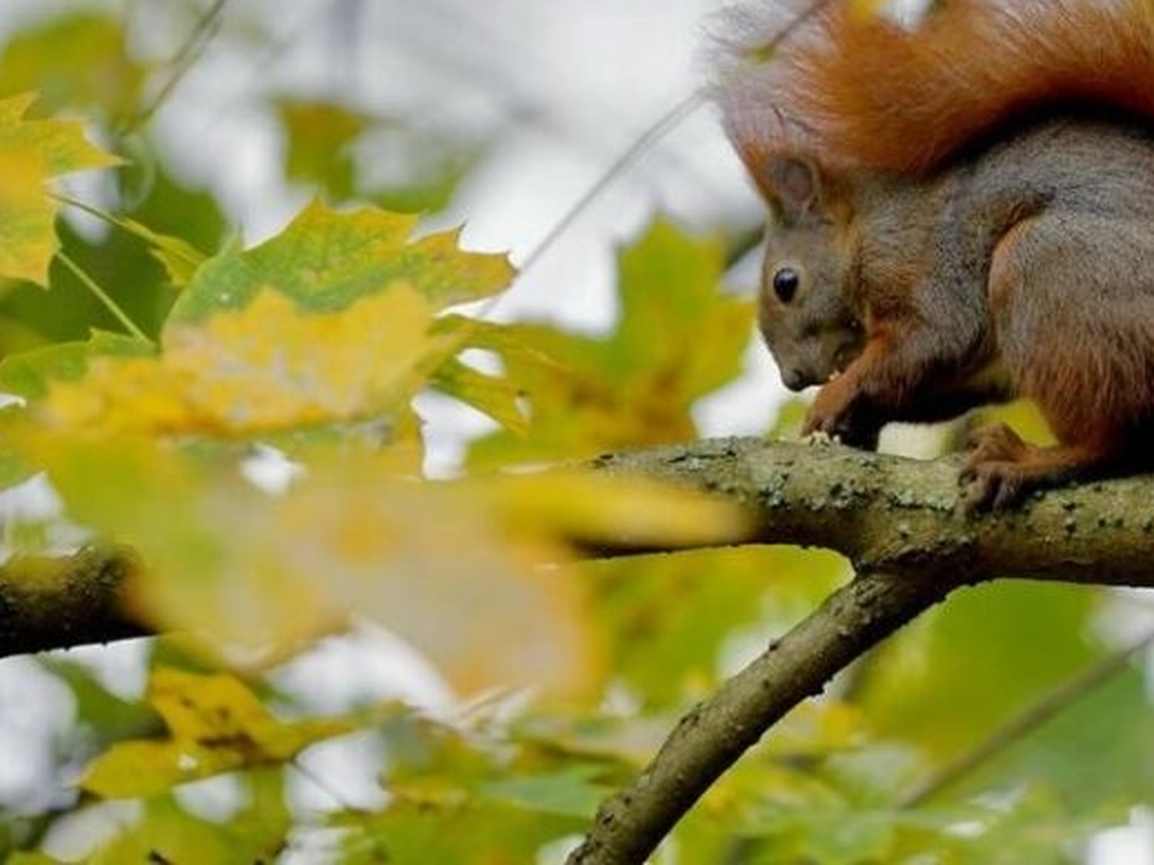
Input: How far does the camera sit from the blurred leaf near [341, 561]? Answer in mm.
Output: 933 millimetres
